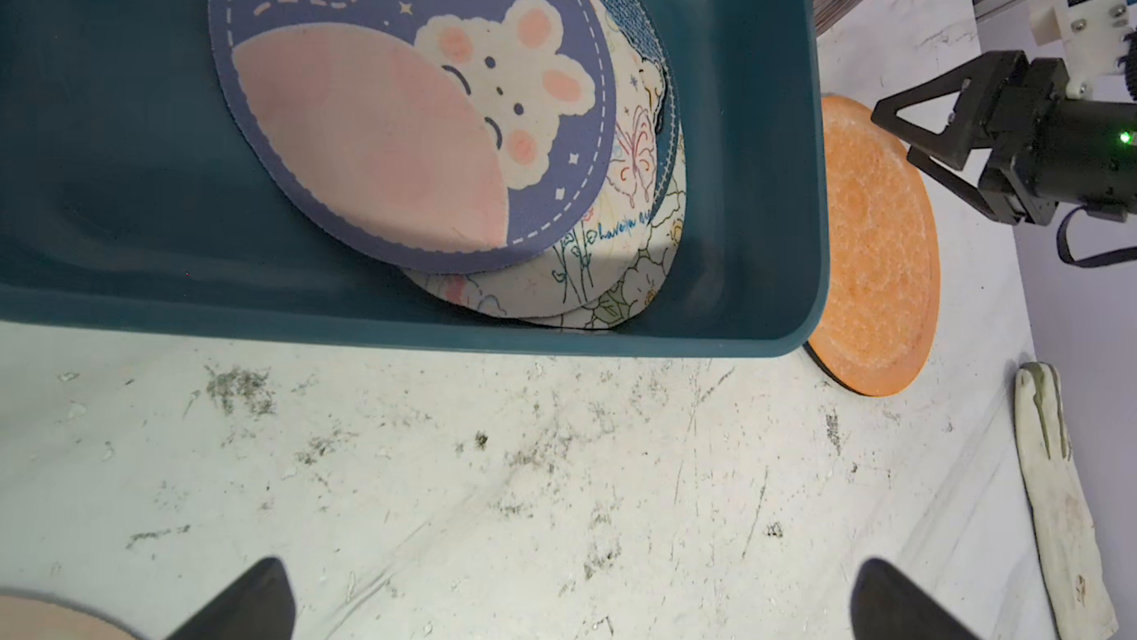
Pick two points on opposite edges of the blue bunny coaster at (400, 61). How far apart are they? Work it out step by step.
Real span ≈ 16.9 cm
Opposite edges: (245, 135), (591, 5)
Span in the image = √((591 - 245)² + (135 - 5)²) = 370 px
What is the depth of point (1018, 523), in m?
0.50
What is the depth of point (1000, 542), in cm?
47.5
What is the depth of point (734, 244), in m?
0.32
